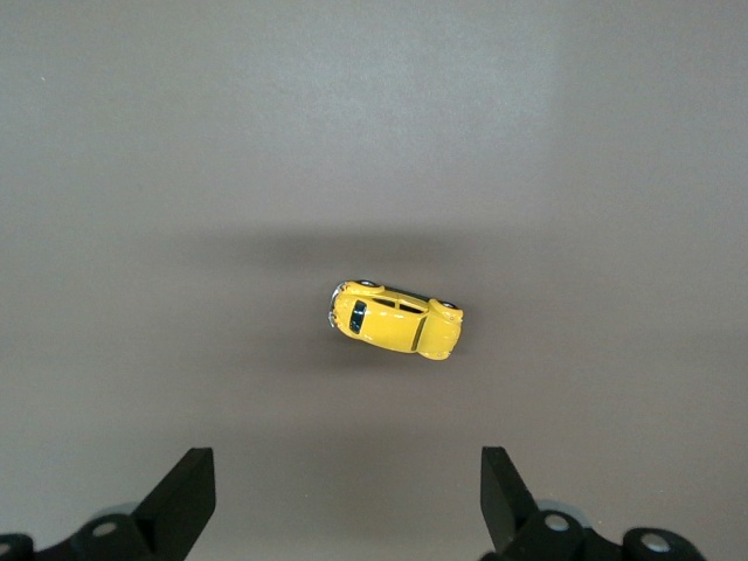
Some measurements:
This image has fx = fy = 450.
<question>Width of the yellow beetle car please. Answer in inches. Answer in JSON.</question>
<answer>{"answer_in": 2.0}</answer>
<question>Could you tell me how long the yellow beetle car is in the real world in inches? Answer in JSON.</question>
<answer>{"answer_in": 4.2}</answer>
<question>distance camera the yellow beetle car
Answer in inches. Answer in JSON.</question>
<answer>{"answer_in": 13.7}</answer>
